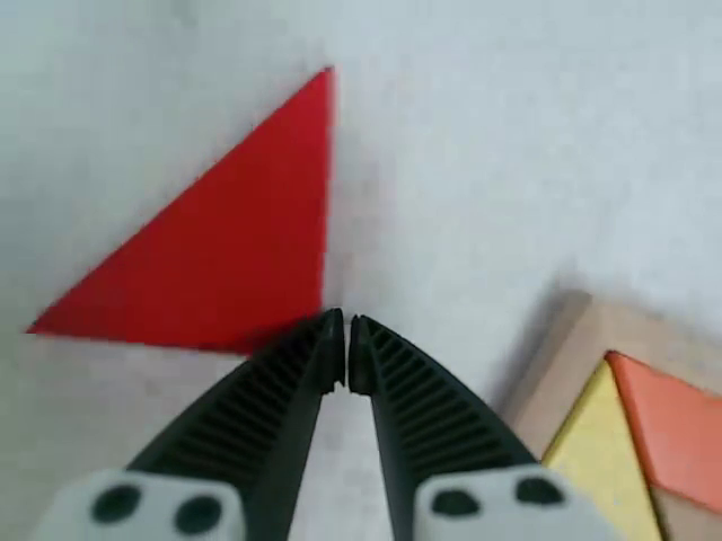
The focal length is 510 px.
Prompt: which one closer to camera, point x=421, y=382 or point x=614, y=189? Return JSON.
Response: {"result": "point x=421, y=382"}

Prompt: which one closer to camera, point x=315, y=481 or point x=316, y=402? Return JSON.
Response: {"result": "point x=316, y=402"}

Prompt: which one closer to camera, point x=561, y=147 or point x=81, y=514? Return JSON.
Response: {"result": "point x=81, y=514"}

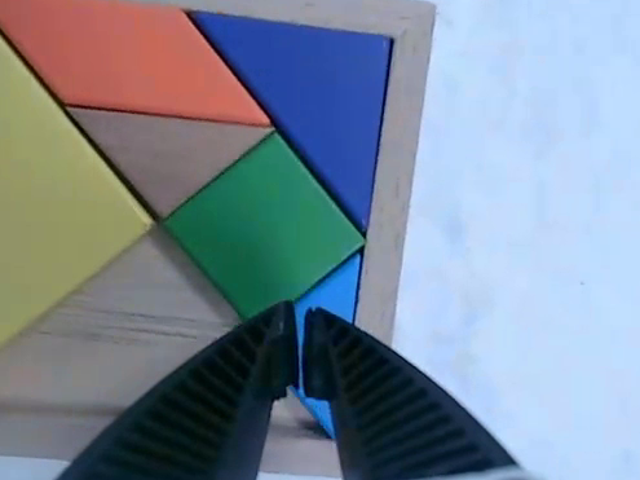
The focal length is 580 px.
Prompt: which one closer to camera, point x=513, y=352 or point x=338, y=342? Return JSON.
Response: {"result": "point x=338, y=342"}

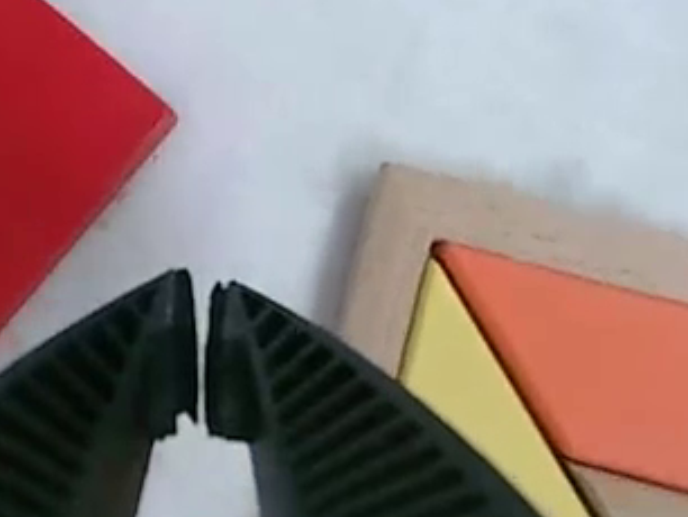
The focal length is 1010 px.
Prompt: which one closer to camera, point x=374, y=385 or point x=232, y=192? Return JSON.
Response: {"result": "point x=374, y=385"}

